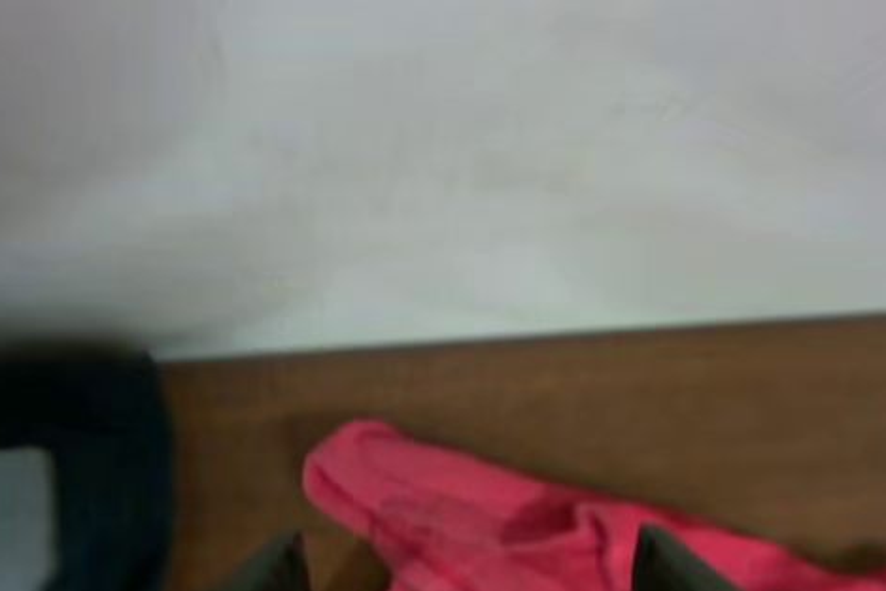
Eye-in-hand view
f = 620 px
How far off are the gripper fingertips from the dark blue garment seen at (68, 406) in cm? 21.4
